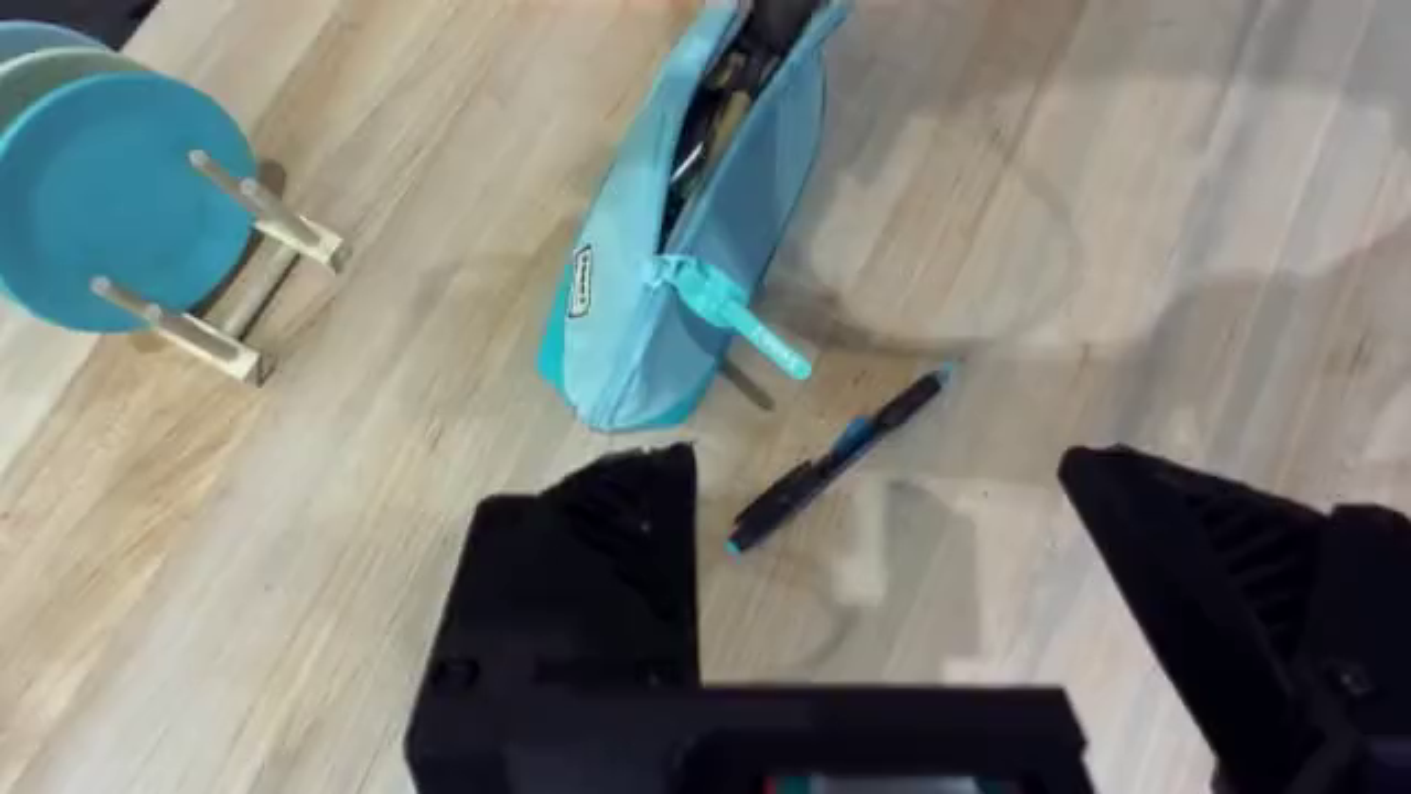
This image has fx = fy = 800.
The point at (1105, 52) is 0.0 cm above the table.
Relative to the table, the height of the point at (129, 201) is 7.0 cm.
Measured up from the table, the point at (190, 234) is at 3.7 cm.
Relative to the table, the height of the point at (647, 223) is 9.8 cm.
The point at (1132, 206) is 0.0 cm above the table.
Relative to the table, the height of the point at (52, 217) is 9.0 cm.
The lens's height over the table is 38.6 cm.
